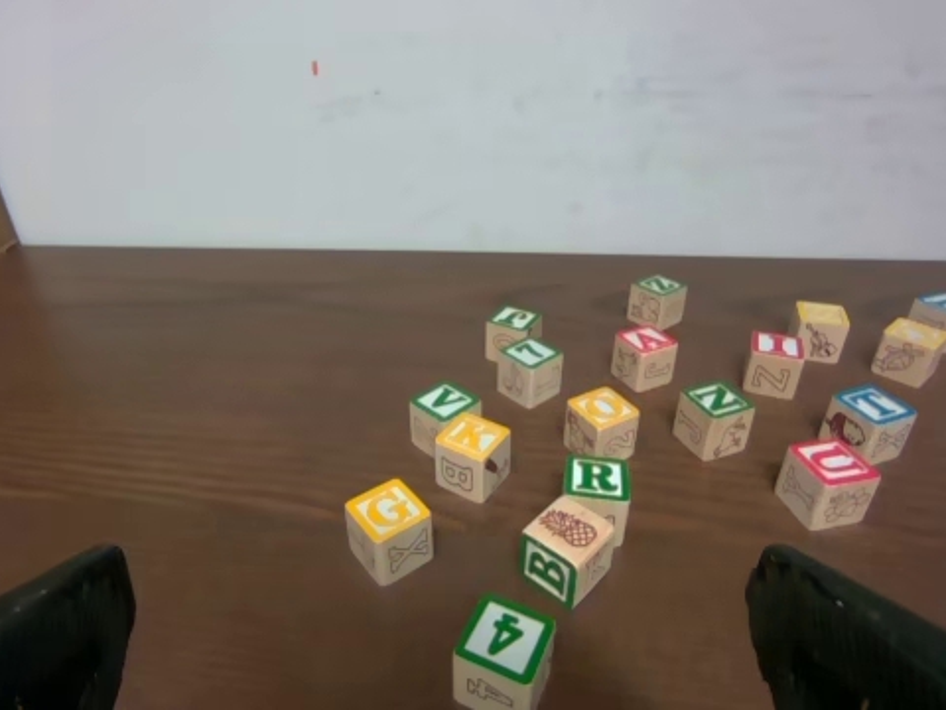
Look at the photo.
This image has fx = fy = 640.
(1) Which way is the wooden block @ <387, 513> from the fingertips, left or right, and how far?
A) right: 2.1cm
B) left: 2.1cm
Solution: B)
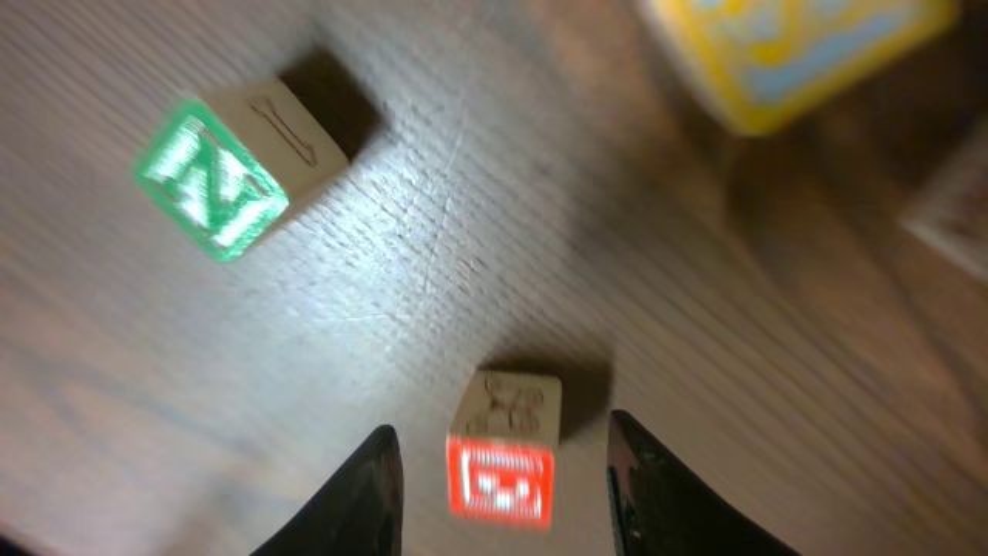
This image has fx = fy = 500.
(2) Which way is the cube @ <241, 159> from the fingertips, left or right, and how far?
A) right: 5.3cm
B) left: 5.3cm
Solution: B)
